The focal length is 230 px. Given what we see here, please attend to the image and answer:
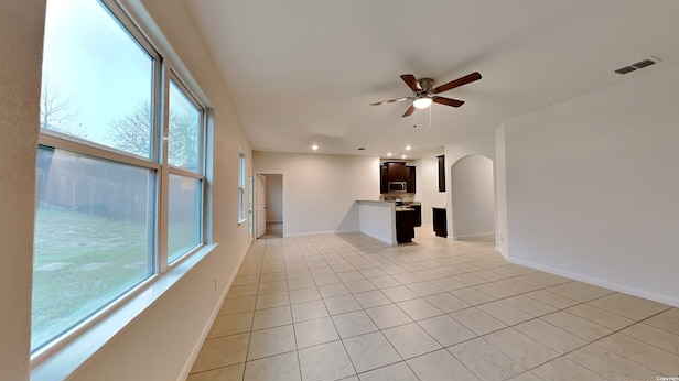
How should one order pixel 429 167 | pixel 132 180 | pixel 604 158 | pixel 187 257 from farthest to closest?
pixel 429 167, pixel 604 158, pixel 187 257, pixel 132 180

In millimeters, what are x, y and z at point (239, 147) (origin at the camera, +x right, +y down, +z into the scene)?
(-1794, -786, 4082)

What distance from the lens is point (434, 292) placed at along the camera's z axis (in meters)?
2.96

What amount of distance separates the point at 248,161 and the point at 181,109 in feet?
12.5

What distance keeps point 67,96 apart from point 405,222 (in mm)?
5705

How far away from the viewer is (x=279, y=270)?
394 centimetres

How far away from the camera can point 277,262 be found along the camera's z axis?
14.4ft

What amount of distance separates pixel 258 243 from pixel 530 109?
640 cm

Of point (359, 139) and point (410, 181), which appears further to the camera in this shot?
point (410, 181)

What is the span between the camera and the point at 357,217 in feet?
24.7

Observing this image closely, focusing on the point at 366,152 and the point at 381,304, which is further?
the point at 366,152

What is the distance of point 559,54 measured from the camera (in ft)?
7.29

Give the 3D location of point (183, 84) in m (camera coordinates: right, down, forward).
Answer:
(-1.30, -0.89, 1.90)

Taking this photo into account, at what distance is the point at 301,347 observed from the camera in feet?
6.46

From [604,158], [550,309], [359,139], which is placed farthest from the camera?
[359,139]

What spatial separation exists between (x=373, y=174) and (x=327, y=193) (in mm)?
1717

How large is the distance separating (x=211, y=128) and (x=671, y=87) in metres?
5.19

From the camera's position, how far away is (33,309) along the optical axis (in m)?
0.74

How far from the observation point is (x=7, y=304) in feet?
1.80

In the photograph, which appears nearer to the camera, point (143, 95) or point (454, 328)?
point (143, 95)

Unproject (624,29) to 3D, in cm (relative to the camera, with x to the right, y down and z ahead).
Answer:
(244, -139, 189)

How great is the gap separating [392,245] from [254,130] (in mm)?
4109

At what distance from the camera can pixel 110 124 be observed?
3.59 ft
